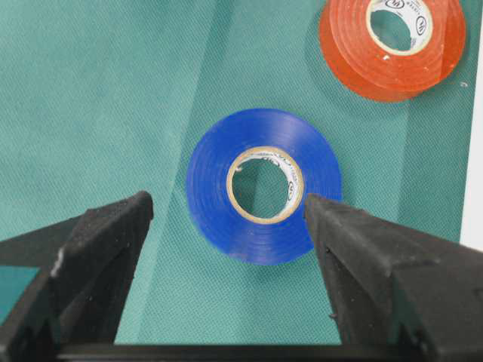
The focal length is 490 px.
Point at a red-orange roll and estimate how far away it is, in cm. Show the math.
Pixel: (381, 73)
Opposite edges: (322, 50), (462, 50)
Apparent span = 462 - 322 = 140 px
True span ≈ 7.2 cm
Depth = focal length · true span / apparent span = 490 · 7.2 / 140 = 25.2 cm
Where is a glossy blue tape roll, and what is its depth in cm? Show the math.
Pixel: (275, 136)
Opposite edges: (222, 252), (299, 118)
Apparent span = √((299 - 222)² + (252 - 118)²) = 155 px
True span ≈ 7.4 cm
Depth = focal length · true span / apparent span = 490 · 7.4 / 155 = 23.4 cm
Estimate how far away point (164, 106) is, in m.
0.25
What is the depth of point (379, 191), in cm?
25.7
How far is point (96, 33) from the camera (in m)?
0.25
